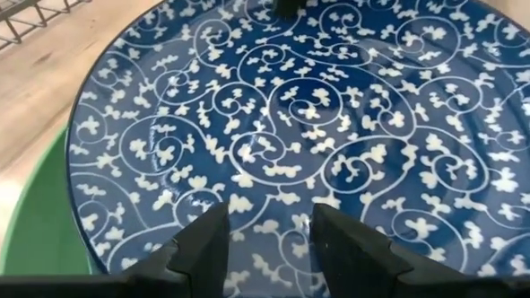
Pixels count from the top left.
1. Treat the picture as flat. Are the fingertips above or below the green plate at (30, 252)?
above
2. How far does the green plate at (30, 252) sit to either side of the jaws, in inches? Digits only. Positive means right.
-3
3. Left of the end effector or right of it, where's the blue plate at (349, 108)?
right
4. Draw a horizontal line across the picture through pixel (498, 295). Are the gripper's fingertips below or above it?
above
